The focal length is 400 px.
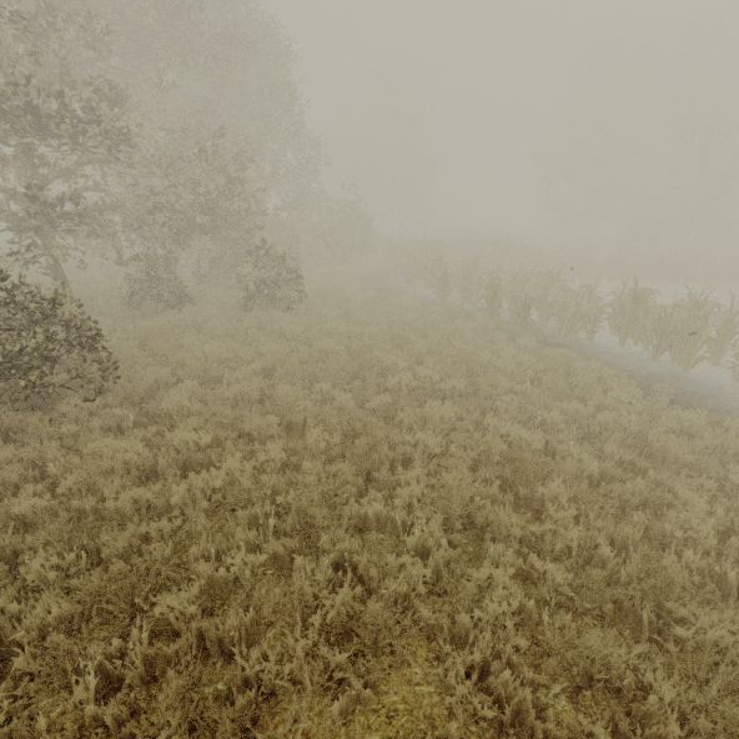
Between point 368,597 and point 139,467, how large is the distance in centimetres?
375

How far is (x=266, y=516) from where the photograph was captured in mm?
5113

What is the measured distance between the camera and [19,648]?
3578 mm

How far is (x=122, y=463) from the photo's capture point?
5503mm

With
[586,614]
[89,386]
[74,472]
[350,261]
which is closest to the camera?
[586,614]

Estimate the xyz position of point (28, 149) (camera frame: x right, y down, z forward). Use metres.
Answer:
(-7.00, -4.53, 8.33)

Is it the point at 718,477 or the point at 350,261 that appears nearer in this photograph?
the point at 718,477

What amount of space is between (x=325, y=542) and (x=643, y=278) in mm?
25654

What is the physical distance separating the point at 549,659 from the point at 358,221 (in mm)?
27638

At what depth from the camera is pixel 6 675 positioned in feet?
11.4

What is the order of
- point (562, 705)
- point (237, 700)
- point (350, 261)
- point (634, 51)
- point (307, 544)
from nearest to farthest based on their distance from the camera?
point (237, 700) < point (562, 705) < point (307, 544) < point (350, 261) < point (634, 51)

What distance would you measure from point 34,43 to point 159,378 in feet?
27.1

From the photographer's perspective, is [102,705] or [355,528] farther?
[355,528]

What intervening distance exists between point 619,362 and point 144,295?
1419cm

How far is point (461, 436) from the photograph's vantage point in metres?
6.76

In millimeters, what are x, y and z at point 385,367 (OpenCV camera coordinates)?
(362, -49, 9103)

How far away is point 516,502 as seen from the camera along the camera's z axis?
5.49 meters

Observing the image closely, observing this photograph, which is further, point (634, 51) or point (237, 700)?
point (634, 51)

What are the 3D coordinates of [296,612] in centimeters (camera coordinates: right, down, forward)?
(-66, 221, 368)

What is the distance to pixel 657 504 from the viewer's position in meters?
5.30

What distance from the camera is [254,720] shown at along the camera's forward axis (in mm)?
3181
